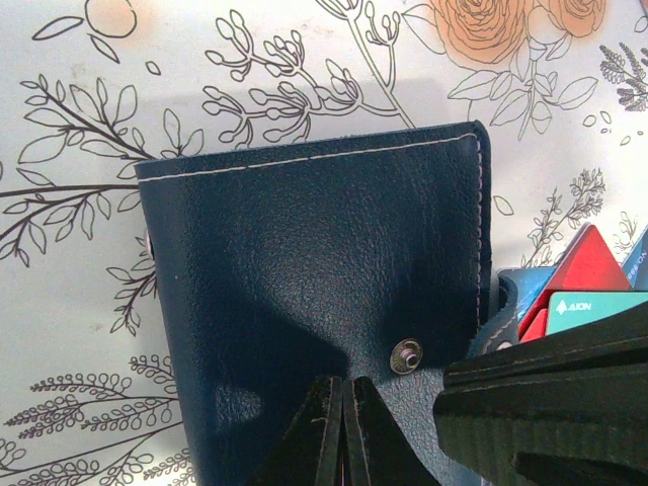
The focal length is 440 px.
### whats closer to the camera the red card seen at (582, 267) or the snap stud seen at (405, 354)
The snap stud.

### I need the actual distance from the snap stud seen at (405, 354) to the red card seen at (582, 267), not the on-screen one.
About 9.0 cm.

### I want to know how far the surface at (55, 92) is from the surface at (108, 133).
About 1.1 cm.

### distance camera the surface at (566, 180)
About 14.4 cm.

